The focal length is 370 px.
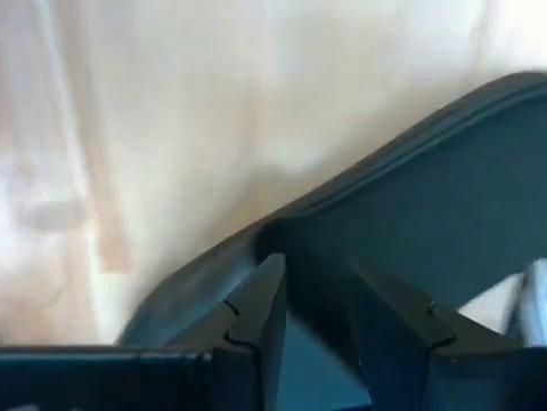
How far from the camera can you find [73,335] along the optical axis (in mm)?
227

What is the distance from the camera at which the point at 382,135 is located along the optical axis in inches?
6.63

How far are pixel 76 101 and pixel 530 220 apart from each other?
21.8cm

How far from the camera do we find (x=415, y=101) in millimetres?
162

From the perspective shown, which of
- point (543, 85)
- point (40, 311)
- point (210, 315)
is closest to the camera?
point (210, 315)

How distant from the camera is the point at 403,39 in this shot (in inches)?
6.00

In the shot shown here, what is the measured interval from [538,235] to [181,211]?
0.576 feet

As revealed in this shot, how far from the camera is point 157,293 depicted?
207 millimetres

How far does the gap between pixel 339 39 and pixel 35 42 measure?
131 millimetres

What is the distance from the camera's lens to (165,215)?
19.2 cm

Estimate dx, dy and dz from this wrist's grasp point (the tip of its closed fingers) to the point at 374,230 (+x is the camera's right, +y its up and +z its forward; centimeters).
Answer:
(3.2, 0.9, 5.9)

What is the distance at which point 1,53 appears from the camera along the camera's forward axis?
16.7 cm

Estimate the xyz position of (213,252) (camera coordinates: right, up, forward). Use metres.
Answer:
(-0.030, -0.024, 0.191)

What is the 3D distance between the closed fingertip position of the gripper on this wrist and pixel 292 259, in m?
0.063

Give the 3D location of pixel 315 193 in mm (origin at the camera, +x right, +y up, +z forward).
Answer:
(20, 6, 176)

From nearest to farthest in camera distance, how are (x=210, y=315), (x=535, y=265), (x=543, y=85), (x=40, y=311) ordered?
(x=210, y=315), (x=543, y=85), (x=535, y=265), (x=40, y=311)

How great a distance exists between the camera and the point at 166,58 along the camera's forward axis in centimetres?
16.2

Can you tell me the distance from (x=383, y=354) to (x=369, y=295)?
0.50 inches

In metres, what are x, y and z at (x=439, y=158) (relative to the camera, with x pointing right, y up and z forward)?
(0.072, 0.021, 0.158)

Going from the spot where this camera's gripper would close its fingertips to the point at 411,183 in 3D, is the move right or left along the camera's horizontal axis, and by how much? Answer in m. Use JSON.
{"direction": "right", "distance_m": 0.047}

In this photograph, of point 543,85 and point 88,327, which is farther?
point 88,327

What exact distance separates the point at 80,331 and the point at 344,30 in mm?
221

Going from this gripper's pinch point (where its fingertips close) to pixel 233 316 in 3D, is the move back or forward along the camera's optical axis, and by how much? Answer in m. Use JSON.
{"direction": "back", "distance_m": 0.042}

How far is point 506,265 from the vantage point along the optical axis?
17.6 cm

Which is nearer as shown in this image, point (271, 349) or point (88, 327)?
point (271, 349)

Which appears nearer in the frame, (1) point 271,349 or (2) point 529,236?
(1) point 271,349

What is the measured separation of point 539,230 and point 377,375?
0.461 feet
